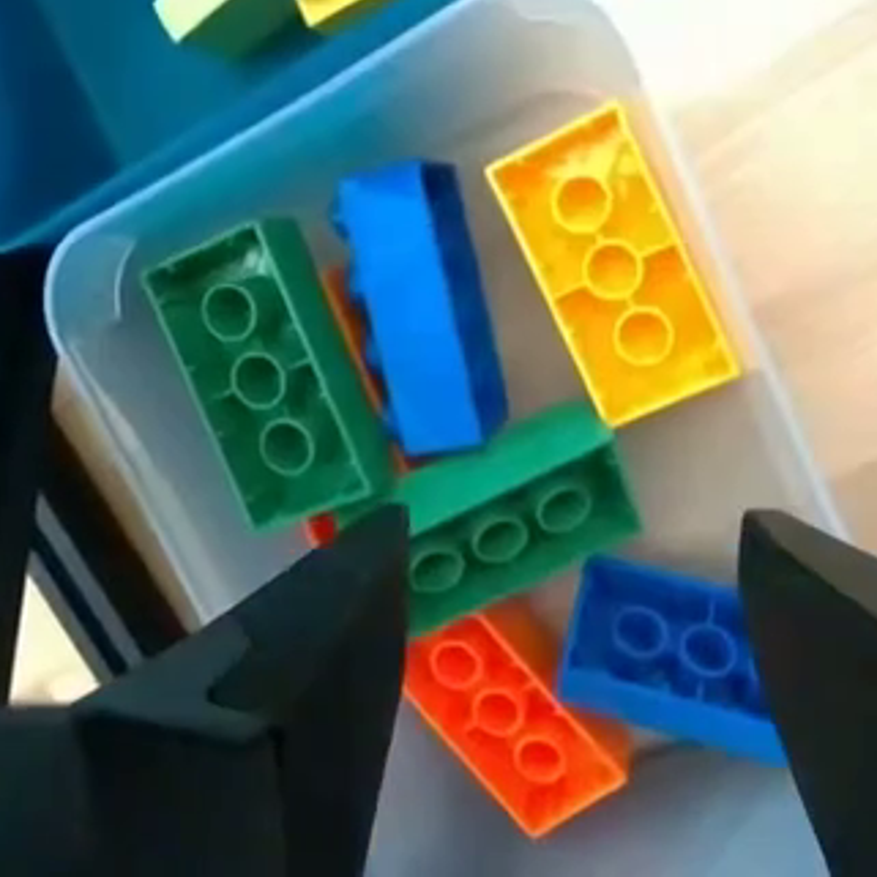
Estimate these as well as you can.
Does the gripper's pointing line pass within 5.1 centimetres of the orange block @ <577, 189>? Write 1 for yes and 0 for no.
1
Would moving right or moving left take the gripper away from the green block @ <236, 299>?
right
